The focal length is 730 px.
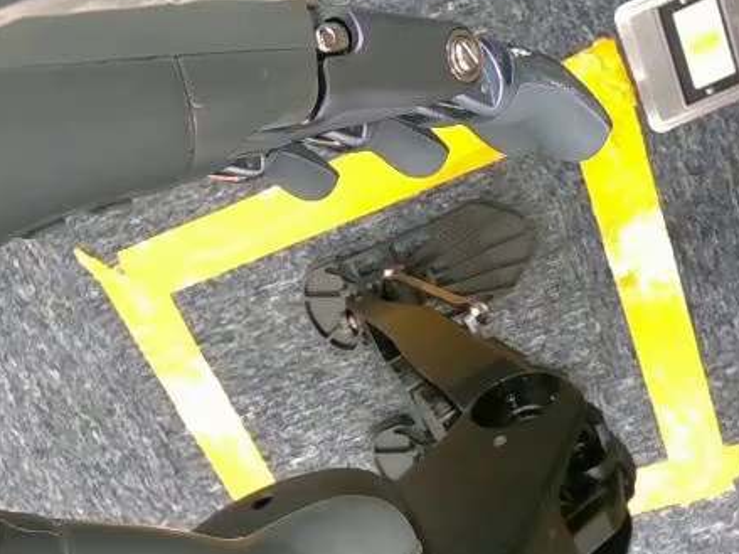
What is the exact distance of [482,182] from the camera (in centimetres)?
71.6

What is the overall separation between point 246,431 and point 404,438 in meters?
0.185

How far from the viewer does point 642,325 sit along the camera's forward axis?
0.748 m

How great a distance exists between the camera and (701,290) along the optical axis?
2.389 ft

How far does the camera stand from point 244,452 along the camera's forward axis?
857 millimetres

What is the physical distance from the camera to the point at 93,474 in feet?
2.914

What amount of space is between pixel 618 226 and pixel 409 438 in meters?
0.324

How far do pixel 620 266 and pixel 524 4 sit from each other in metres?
0.269

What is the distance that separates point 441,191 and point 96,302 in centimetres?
39.3

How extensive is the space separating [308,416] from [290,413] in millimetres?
22

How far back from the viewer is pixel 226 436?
2.796 ft

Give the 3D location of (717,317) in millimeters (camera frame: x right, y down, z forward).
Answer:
(363, 42, 737)

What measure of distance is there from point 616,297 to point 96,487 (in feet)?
2.143

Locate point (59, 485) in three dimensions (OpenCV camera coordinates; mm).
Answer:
(-380, 257, 900)

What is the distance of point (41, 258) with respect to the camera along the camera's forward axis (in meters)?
0.799

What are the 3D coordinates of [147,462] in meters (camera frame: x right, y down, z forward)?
(-0.265, 0.222, 0.874)

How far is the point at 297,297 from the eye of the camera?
784 millimetres

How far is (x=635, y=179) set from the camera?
27.49 inches
